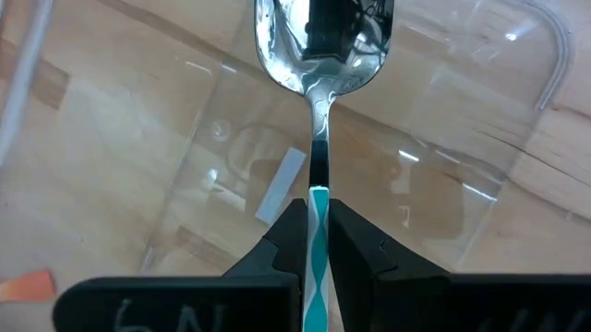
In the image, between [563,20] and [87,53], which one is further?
[87,53]

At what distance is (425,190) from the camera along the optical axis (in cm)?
14.3

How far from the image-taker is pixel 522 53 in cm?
13.2

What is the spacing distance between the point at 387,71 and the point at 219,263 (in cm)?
13.1

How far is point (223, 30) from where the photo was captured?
154 mm

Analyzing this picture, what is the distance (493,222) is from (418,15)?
103 mm

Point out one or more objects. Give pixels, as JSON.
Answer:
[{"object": "teal-handled spoon", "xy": [320, 83]}]

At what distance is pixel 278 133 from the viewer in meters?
0.152

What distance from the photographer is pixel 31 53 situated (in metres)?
0.173

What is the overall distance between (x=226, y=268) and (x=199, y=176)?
0.171 feet

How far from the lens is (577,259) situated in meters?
0.135

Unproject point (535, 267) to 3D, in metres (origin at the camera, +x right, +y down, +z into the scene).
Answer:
(0.112, 0.048, 0.138)

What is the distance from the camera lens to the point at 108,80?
16.6cm

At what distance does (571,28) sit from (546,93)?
29mm

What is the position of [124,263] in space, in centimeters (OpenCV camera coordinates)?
(-9.8, 5.8, 17.2)

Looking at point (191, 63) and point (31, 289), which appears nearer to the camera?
point (191, 63)

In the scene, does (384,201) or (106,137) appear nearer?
(384,201)

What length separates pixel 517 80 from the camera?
0.437ft
